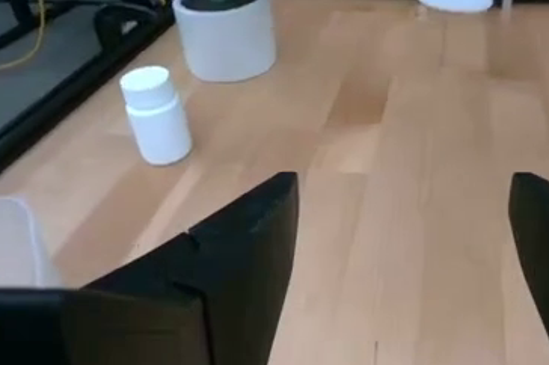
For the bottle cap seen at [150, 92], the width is 3.2cm.
